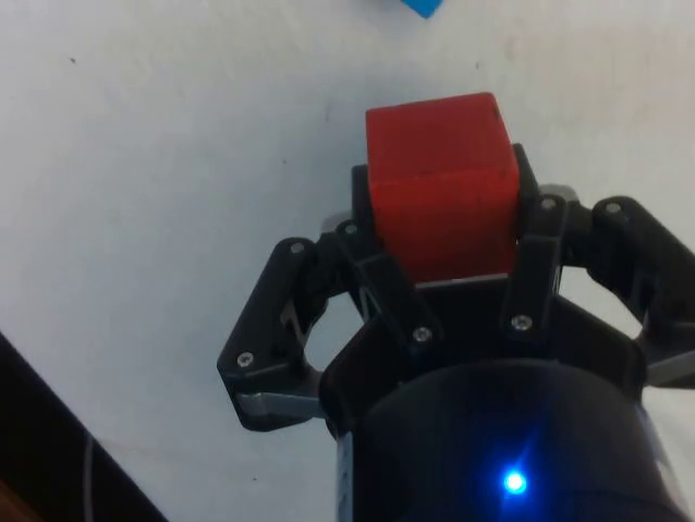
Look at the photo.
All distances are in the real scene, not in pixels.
Now find how far pixel column 269, row 222 is from pixel column 599, row 49.
Answer:
0.21 m.
At what distance from the camera does pixel column 269, row 222 appear?
Answer:
0.42 m.
Which one is more in the foreground, pixel column 623, row 26 or pixel column 90, row 146?
Answer:
Pixel column 623, row 26.
Based on this photo, what's the distance between pixel column 623, row 26 and pixel column 12, row 355?
Answer:
0.48 m.
Along the viewing direction, how far away is pixel column 12, row 355?
Answer:
0.53 m.
distance camera pixel column 151, row 23
Answer:
0.34 m.
